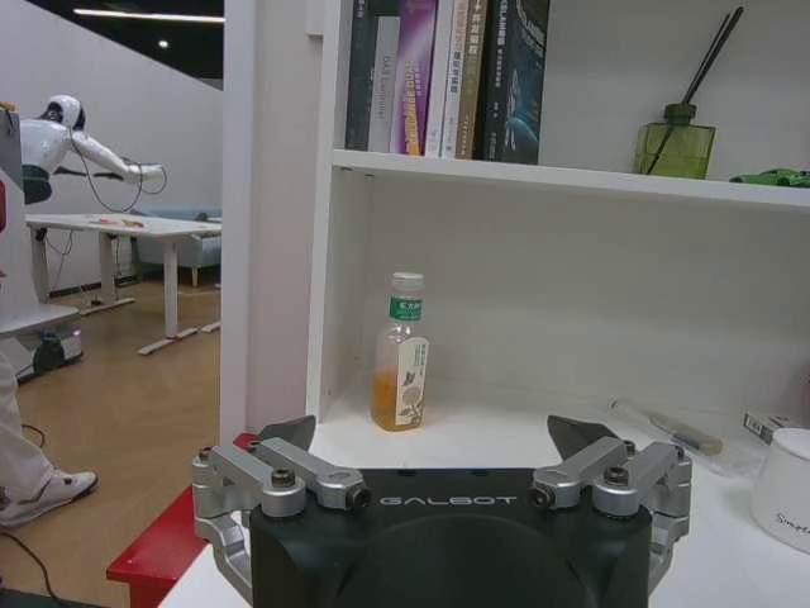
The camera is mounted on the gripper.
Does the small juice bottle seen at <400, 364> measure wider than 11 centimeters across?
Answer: No
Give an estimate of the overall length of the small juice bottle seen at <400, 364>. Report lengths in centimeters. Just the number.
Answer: 20.3
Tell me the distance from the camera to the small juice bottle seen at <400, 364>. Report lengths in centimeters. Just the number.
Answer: 62.8
